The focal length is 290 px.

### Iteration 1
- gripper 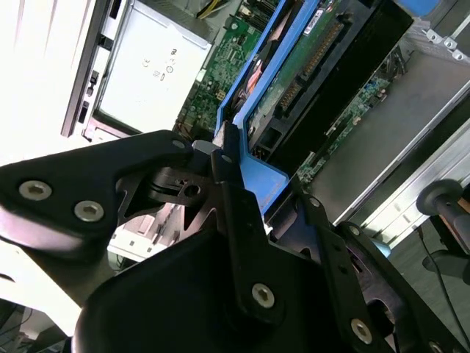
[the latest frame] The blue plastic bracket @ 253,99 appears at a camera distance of 15 cm.
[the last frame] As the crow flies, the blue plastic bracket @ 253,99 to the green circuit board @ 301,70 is 4 cm.

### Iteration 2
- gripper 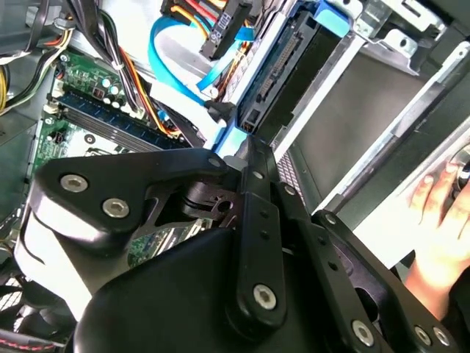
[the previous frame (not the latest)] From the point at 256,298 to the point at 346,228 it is 7 cm.
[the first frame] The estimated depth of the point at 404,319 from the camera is 9 cm.
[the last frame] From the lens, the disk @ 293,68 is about 15 cm away.
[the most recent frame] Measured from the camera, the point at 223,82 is 23 cm away.
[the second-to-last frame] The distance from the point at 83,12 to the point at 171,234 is 43 cm.
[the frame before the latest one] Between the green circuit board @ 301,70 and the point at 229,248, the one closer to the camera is the point at 229,248.
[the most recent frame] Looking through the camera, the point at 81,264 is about 7 cm away.
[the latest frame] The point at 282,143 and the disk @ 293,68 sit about 4 cm from each other.
